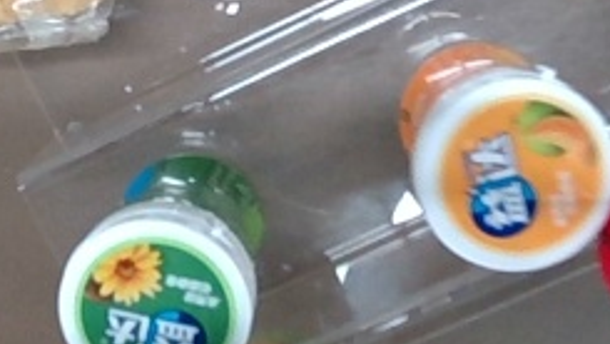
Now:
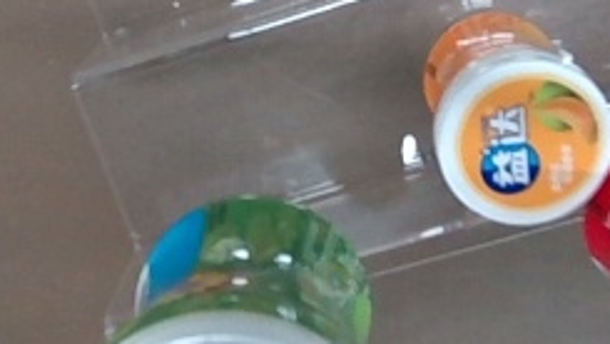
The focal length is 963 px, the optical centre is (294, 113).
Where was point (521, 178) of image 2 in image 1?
[518, 216]
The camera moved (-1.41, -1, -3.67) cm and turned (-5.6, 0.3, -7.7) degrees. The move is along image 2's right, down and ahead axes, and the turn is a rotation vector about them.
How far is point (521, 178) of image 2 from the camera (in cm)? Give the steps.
In image 1: (518, 216)
Lens distortion: small
Without the rotation = (518, 216) rotated by (5.6, -0.3, 7.7) degrees = (502, 150)
Parallax in y = 150 - 178 = -28 px
Pixels from centre = 150 - 113 = 37 px
Depth = (focal length × move down - pixels from centre × move ahead) / parallax = (963 × (-1) - 37 × (-3.67)) / (-28) = (-963 - (-135.79)) / (-28) = -827.21 / (-28) = 29.5 cm
